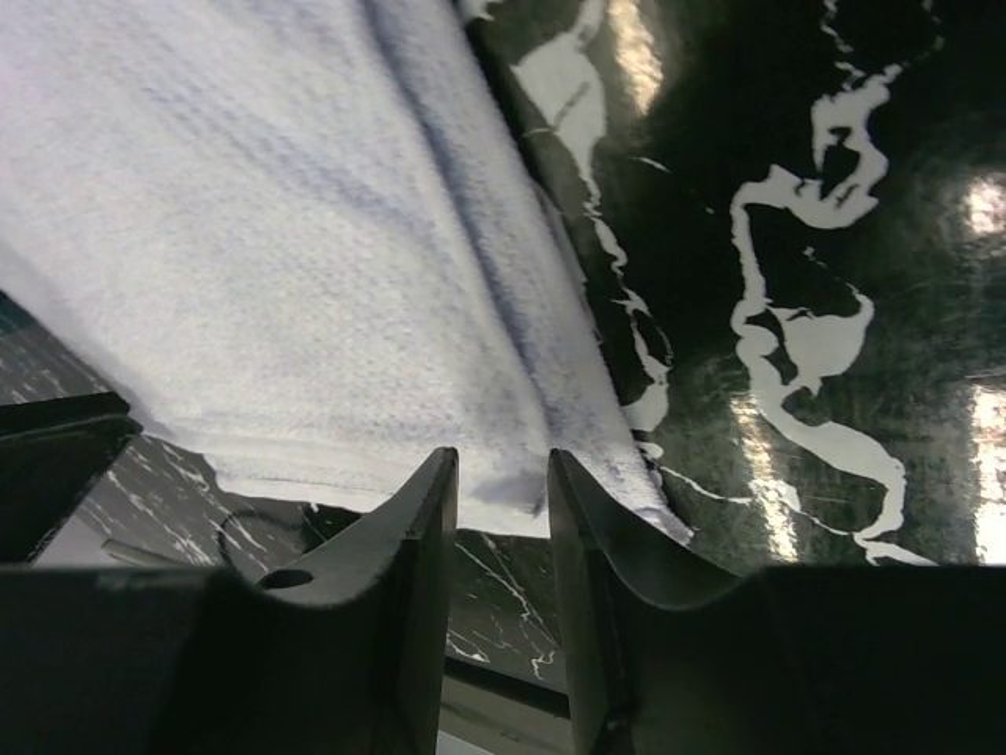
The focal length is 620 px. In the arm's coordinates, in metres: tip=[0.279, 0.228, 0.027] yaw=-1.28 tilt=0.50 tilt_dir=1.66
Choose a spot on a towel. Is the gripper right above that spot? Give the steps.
Towel: at (271, 211)
Where the gripper would land: (526, 428)
Error right in the picture: about -0.064 m
Error up in the picture: about 0.047 m
Picture right, in the arm's axes = (cos(yaw), sin(yaw)) = (cos(-1.28), sin(-1.28)) = (0.287, -0.958)
Picture up, in the arm's axes = (-sin(yaw), cos(yaw)) = (0.958, 0.287)
Move = error right * picture right + error up * picture up = -0.064 * (0.287, -0.958) + 0.047 * (0.958, 0.287) = (0.027, 0.075) m
Goal = tip + move = (0.279, 0.228) + (0.027, 0.075) = (0.306, 0.303) m
Length of the move = sqrt(0.027^2 + 0.075^2) = 0.080 m
Lined up (within 0.02 m)? 0.080 >= 0.02, so no
